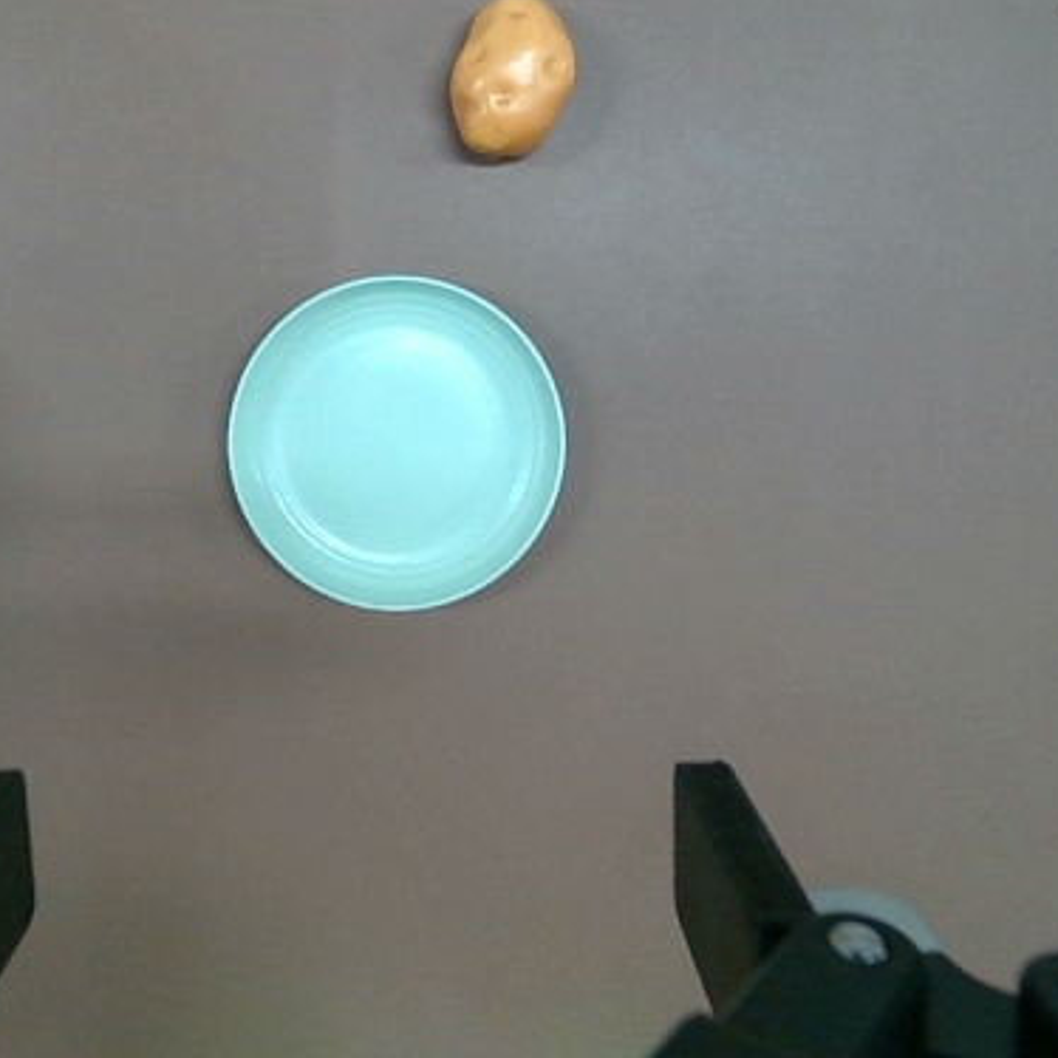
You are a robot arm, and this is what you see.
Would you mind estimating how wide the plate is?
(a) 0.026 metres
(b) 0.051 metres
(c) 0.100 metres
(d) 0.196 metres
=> d
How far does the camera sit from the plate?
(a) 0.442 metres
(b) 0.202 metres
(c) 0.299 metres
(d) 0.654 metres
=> d
